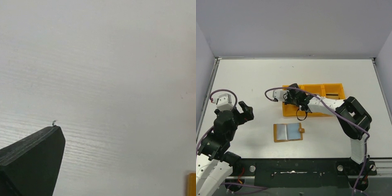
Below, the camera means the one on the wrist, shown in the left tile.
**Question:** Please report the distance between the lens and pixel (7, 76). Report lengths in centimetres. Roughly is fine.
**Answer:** About 34cm from the camera.

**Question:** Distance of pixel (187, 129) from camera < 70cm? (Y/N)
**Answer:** Y.

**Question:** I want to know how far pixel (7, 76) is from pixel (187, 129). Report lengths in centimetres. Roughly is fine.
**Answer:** Straight line: 24cm.

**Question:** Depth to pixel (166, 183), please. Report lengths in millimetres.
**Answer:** Close to 327mm.

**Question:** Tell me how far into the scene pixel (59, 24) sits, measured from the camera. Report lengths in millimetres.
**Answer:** 367mm.

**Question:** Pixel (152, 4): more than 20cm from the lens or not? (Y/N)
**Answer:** Y.

